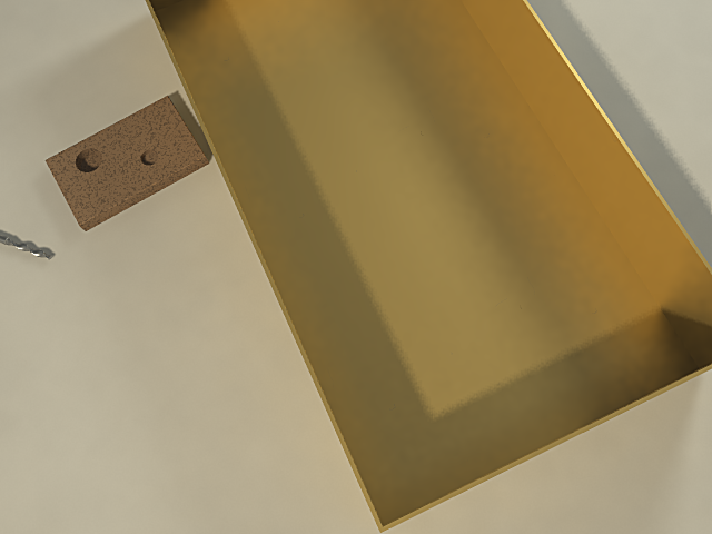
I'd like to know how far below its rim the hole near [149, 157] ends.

0.4 cm

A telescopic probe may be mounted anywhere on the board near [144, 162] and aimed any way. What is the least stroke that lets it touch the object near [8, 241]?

2.3 cm

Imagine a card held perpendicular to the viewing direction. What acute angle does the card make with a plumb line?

70°

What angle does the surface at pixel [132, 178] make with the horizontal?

0°

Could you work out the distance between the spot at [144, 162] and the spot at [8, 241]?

9.4 cm

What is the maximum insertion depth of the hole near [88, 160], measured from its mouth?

0.8 cm

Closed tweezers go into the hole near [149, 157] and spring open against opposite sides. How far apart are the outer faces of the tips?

1.1 cm

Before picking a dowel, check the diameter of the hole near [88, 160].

1.7 cm

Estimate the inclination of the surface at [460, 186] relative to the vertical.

90°

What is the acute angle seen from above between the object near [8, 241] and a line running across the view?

21°

